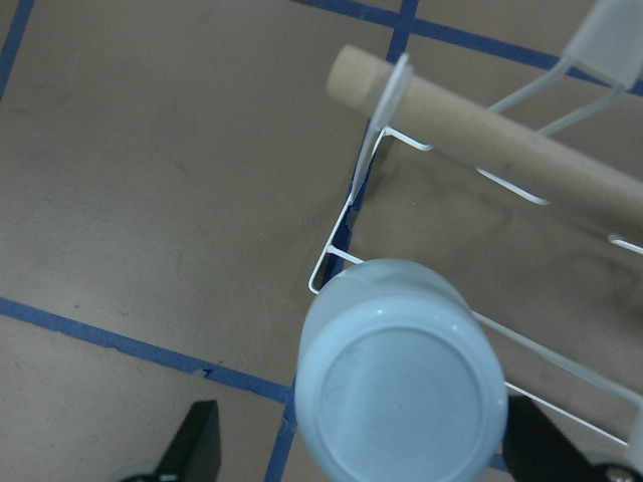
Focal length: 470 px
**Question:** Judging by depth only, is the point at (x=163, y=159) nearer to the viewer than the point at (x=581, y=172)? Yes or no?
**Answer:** No

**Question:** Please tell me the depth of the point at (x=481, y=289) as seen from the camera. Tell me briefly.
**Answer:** That's 0.276 m.

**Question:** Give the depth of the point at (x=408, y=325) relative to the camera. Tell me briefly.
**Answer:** Somewhere near 0.129 m.

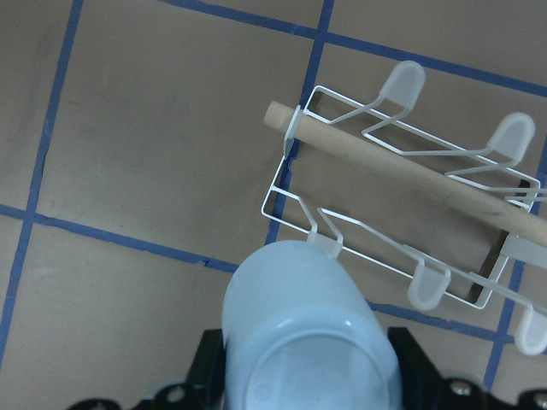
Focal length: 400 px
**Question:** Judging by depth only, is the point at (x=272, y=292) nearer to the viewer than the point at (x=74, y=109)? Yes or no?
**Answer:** Yes

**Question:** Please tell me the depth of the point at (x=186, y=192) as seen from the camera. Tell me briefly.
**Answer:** That's 0.386 m.

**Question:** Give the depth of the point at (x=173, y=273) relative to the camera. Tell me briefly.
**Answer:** Somewhere near 0.391 m.

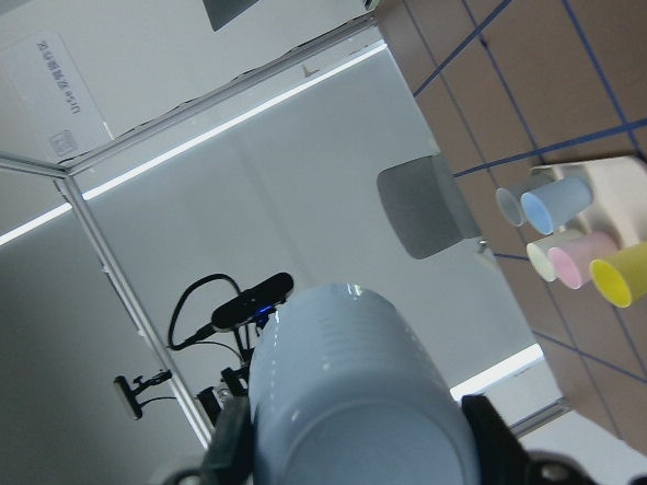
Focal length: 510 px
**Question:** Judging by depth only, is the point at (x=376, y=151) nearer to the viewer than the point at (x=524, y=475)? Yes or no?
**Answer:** No

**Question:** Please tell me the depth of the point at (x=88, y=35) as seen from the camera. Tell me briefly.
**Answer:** That's 2.496 m.

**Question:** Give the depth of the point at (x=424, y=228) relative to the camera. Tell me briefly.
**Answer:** Somewhere near 2.174 m.

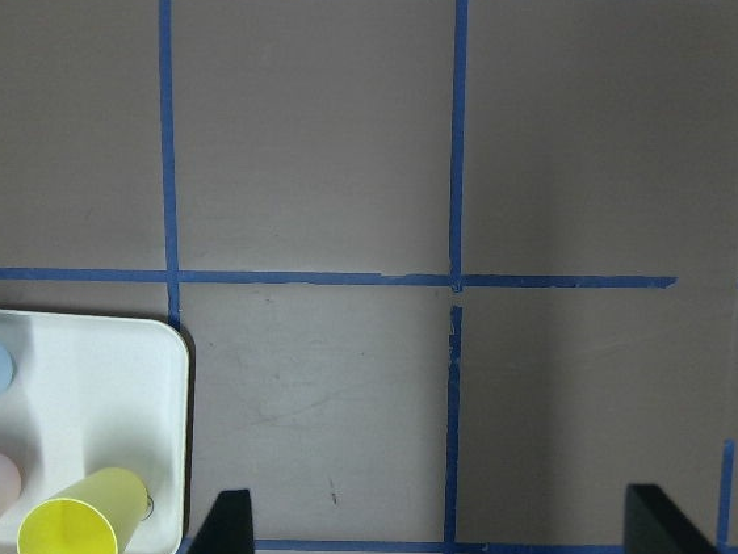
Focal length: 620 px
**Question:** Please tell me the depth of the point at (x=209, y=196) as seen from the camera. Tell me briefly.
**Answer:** That's 0.511 m.

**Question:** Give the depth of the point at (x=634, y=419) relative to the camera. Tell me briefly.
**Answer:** Somewhere near 0.524 m.

